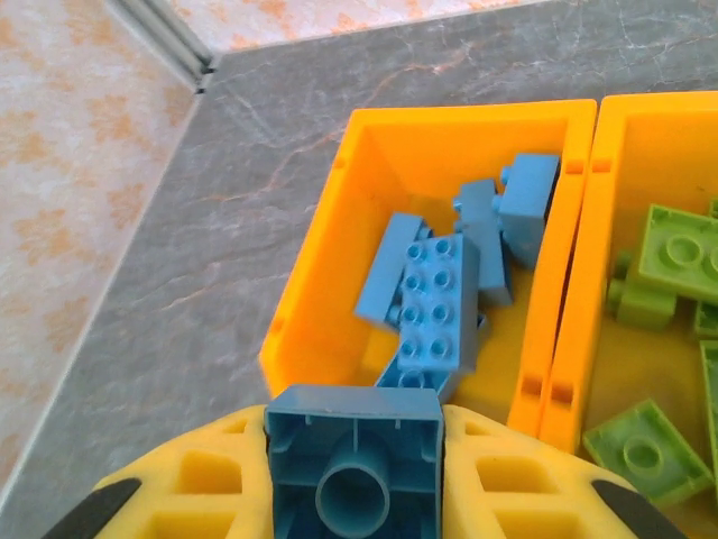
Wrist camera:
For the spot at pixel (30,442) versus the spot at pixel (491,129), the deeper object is the spot at pixel (30,442).
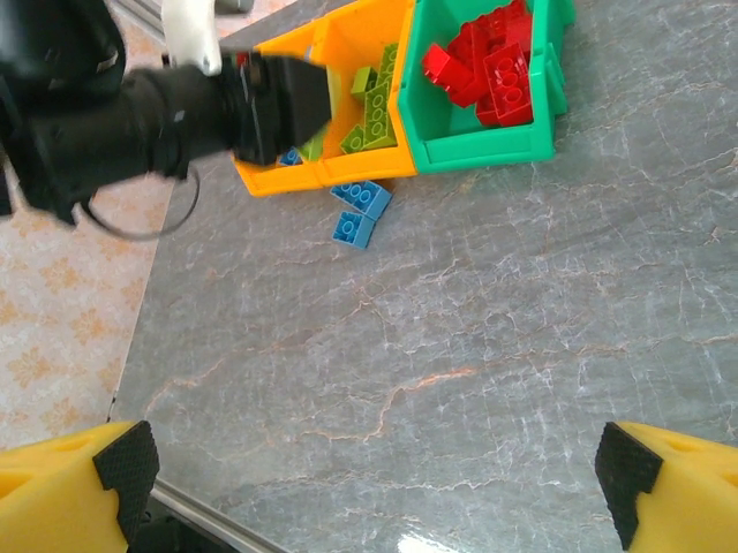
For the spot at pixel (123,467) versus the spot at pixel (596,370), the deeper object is the spot at pixel (596,370).
